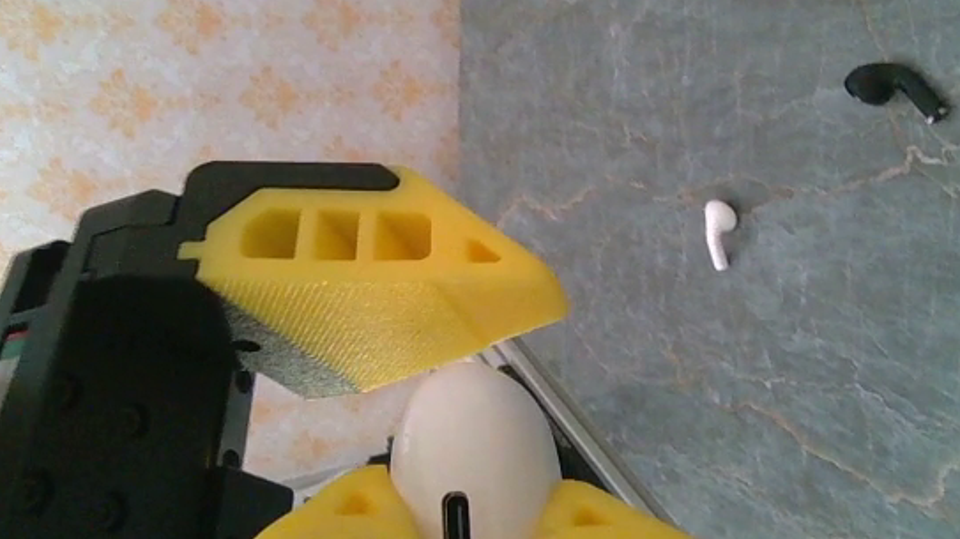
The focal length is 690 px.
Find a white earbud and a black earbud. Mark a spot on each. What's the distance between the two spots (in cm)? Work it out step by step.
White earbud: pixel (720, 214), depth ≈ 31.0 cm
Black earbud: pixel (872, 82), depth ≈ 23.0 cm
Gap across the image ≈ 4.7 cm
Depth gap = 31.0 - 23.0 = 8.0 cm
Straight-line distance = sqrt(gap across the image^2 + depth gap^2) = sqrt(4.7^2 + 8.0^2) = 9.3 cm
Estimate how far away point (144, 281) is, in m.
0.114
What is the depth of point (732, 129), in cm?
30.7
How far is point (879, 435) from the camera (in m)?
0.258
